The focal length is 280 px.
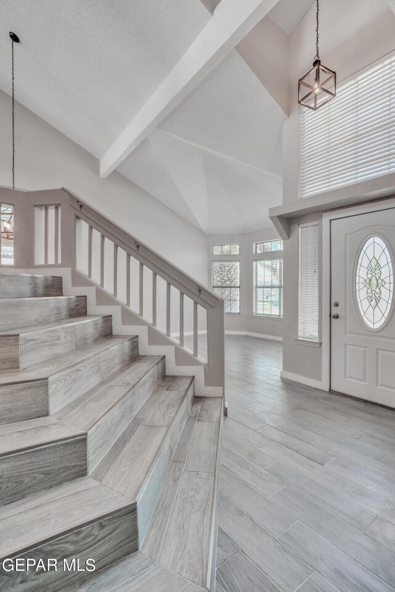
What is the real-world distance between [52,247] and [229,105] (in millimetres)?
3705

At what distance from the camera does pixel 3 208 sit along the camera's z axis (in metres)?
3.52

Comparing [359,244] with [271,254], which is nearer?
[359,244]

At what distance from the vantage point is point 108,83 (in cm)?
381

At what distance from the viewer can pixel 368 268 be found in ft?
9.88

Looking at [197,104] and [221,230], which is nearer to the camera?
[197,104]

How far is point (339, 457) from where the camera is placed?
2.00 meters

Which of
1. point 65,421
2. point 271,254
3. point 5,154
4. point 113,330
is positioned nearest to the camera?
point 65,421

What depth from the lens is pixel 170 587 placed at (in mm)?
941

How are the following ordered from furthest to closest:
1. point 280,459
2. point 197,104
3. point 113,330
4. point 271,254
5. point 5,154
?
point 271,254
point 5,154
point 197,104
point 113,330
point 280,459

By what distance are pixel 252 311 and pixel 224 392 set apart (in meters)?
4.81

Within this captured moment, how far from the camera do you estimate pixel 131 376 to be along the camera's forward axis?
2.06 meters

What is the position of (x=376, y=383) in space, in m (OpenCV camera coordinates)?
(1.88, 0.91, 2.94)

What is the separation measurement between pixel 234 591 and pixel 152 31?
14.4ft

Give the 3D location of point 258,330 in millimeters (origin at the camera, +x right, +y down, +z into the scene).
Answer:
(1549, 881, 7125)

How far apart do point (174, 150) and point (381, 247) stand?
11.8 ft

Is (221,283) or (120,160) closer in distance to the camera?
(120,160)

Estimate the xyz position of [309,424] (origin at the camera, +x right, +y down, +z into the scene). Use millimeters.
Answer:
(1000, 1146, 2496)

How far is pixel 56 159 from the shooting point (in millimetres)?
5285

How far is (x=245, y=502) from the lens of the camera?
158cm

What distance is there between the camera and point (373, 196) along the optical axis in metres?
2.82

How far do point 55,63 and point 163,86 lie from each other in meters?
1.68

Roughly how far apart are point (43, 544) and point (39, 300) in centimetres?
162
